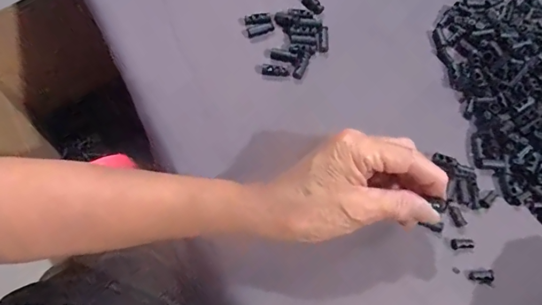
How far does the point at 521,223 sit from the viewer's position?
32.0cm

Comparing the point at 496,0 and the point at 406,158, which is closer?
the point at 406,158

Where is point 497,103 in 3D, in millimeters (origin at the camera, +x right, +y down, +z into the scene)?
(194, -42, 340)

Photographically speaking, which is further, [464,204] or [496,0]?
[496,0]

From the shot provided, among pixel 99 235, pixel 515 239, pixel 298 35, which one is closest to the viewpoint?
pixel 99 235

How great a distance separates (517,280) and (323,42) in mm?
251

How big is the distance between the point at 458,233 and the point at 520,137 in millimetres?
98

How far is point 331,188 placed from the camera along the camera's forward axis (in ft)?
0.84

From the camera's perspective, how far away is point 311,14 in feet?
1.22

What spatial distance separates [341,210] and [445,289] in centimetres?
11.5

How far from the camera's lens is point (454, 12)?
385 millimetres

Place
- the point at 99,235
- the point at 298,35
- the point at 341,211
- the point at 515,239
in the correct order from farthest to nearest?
1. the point at 298,35
2. the point at 515,239
3. the point at 99,235
4. the point at 341,211

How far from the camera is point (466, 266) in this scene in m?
0.30

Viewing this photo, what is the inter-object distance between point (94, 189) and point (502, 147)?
0.32 m

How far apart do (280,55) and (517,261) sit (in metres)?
0.26

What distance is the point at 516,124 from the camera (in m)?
0.34

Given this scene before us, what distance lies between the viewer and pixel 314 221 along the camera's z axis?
10.00 inches

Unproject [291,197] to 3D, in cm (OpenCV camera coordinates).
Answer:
(1.3, 2.9, 25.6)

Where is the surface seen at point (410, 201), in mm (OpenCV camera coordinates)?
(95, 33, 269)

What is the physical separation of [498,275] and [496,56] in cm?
18.5

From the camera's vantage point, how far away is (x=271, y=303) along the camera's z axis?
0.29 metres

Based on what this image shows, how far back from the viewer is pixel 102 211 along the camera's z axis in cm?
27.3
